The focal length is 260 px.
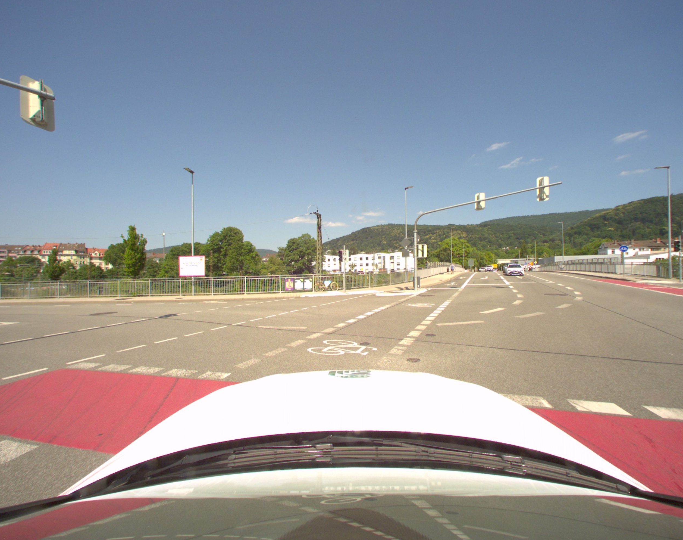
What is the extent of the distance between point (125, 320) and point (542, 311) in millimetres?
14219

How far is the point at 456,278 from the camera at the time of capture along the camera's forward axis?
3240 centimetres

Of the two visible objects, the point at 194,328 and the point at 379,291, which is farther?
the point at 379,291

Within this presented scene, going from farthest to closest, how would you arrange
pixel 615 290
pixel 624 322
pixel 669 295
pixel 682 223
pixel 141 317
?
pixel 682 223 → pixel 615 290 → pixel 669 295 → pixel 141 317 → pixel 624 322

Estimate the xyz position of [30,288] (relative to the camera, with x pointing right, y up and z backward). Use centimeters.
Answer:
(-2393, -143, -2078)

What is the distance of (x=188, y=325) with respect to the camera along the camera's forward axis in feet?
26.5

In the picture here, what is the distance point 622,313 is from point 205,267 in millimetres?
22025

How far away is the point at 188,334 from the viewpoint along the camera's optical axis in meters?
6.92

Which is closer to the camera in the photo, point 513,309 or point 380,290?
point 513,309

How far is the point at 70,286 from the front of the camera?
2045 centimetres

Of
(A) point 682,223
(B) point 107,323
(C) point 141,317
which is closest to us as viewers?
(B) point 107,323

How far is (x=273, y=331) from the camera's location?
686 centimetres

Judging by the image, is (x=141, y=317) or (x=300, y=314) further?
(x=141, y=317)

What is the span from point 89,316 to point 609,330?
1673 centimetres

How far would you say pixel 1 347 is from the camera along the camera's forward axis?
20.7ft

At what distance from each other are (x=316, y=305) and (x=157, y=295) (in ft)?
49.8

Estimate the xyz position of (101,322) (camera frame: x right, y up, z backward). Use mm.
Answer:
(-8162, -1761, -9131)

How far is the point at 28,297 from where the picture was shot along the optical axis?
70.1 ft

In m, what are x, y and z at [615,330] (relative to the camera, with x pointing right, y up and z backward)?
(6.21, -1.35, -5.85)

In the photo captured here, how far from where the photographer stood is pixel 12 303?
1840 cm

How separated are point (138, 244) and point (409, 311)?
2226 cm

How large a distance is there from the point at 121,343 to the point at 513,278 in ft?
101

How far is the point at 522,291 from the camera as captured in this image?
1532cm
